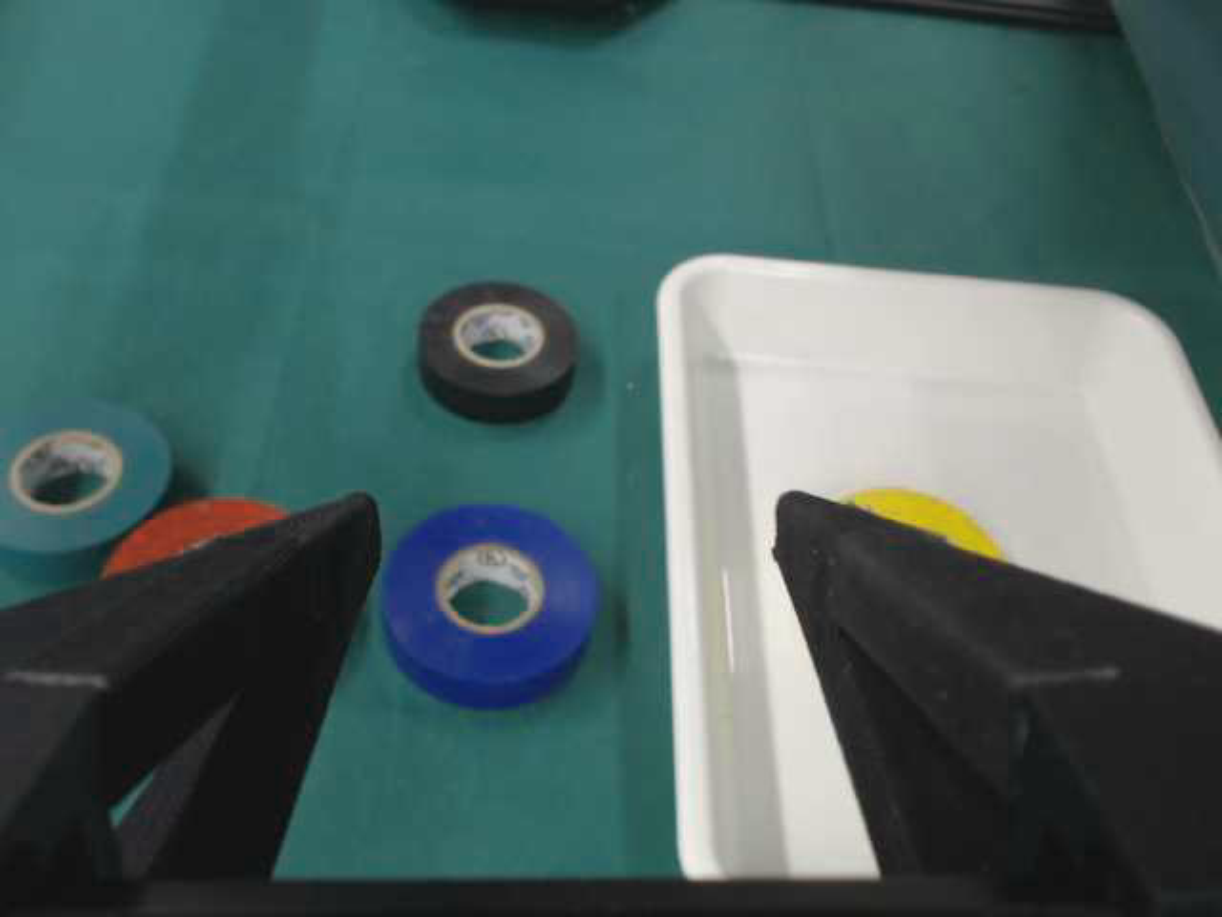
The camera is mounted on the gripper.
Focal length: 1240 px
Question: What's the black tape roll at x=524, y=383's width? [centimetres] Reply in plain English.
Answer: The real width of the black tape roll at x=524, y=383 is roughly 6.3 cm.

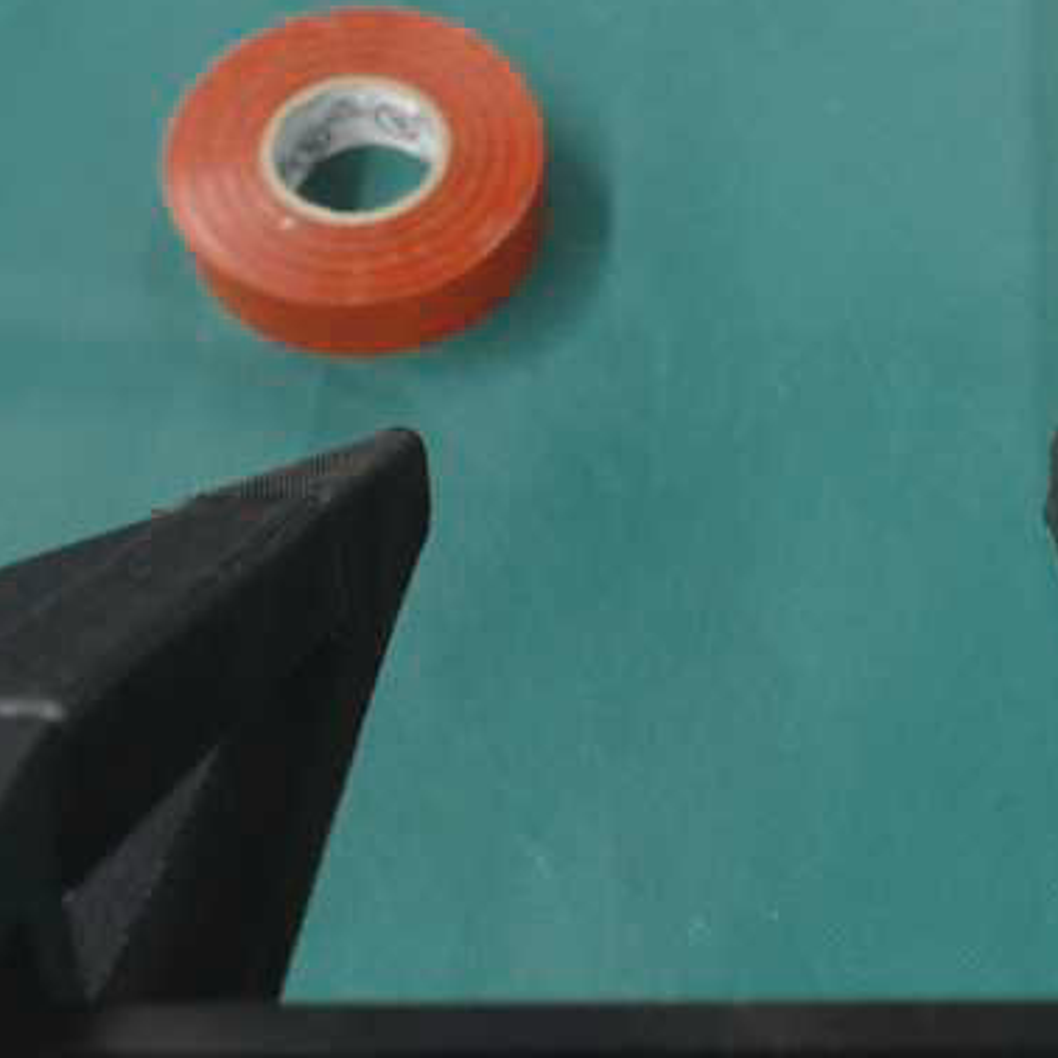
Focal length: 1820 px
Question: What's the red roll at x=334, y=281's width? [centimetres] Reply in plain English.
Answer: The real width of the red roll at x=334, y=281 is roughly 7.1 cm.

